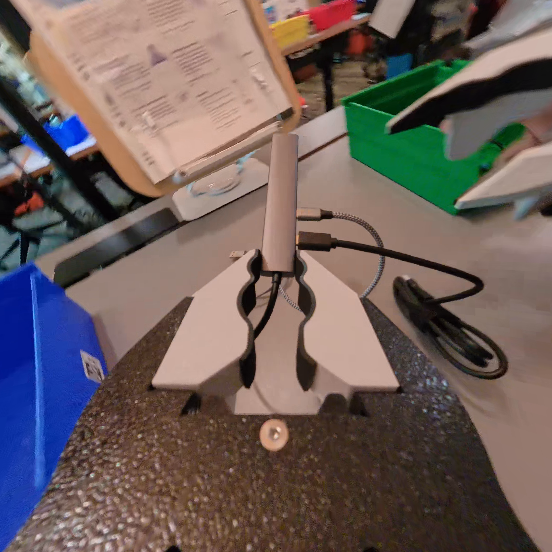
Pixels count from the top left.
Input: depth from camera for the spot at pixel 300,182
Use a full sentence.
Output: By my estimate, the spot at pixel 300,182 is 471 millimetres from the camera.
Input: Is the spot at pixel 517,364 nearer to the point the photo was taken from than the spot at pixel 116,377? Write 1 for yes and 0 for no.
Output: 0
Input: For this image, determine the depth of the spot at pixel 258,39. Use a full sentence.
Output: The z-distance from the camera to the spot at pixel 258,39 is 387 millimetres.
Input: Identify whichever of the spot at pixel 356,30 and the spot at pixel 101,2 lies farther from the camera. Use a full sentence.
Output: Out of the spot at pixel 356,30 and the spot at pixel 101,2, the one further from the camera is the spot at pixel 356,30.
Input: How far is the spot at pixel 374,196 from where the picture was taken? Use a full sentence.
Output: The range from the camera to the spot at pixel 374,196 is 387 millimetres.
